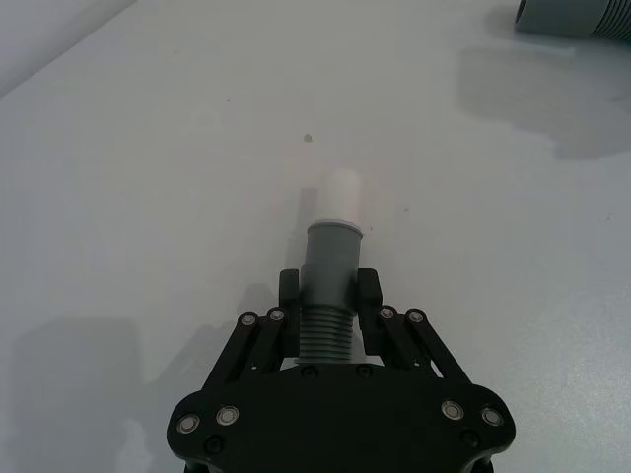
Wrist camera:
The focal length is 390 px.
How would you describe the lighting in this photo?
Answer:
The lighting is rather dim, with soft shadows on the pale surface.
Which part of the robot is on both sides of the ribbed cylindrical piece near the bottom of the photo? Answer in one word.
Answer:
Fingers
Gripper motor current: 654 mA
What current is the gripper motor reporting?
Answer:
654 mA
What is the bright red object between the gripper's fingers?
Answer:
It's grey, not red: a cylindrical piece with a ribbed section.
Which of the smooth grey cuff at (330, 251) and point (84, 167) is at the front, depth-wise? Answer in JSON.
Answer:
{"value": "smooth grey cuff at (330, 251)"}
